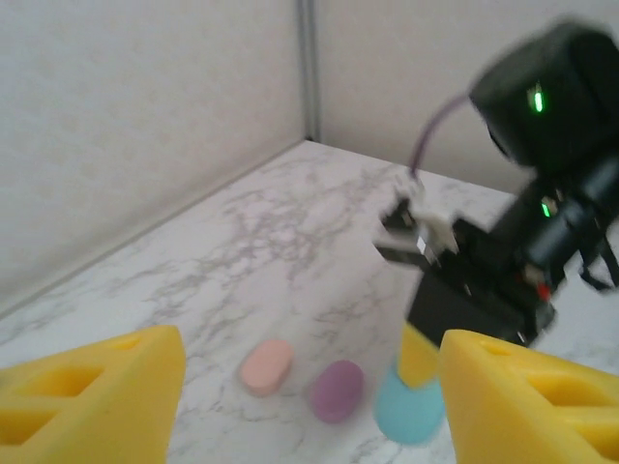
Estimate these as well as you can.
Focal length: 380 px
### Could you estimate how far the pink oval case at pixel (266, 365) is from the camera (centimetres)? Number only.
37.6

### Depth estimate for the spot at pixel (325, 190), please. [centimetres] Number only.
68.9

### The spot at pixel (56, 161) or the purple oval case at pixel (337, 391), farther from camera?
spot at pixel (56, 161)

